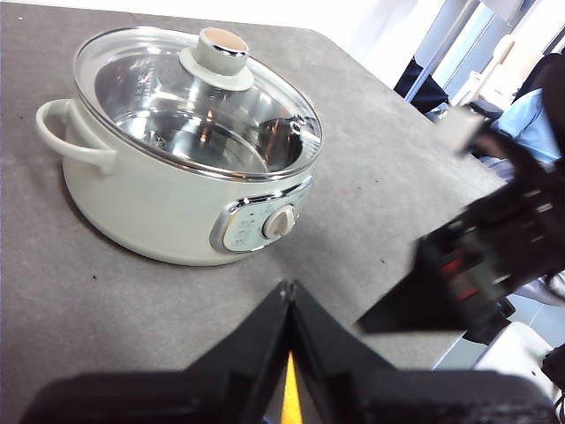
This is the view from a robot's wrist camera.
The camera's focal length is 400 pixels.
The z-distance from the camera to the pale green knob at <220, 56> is 0.346 meters.
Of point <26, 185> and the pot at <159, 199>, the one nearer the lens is the pot at <159, 199>.
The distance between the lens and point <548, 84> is 0.251 meters.
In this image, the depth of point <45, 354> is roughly 0.306 meters.
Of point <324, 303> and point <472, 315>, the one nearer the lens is point <472, 315>.
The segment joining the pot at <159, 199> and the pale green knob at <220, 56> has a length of 0.133 meters.
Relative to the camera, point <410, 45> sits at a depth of 1.582 meters.
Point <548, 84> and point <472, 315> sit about 0.151 meters from each other.
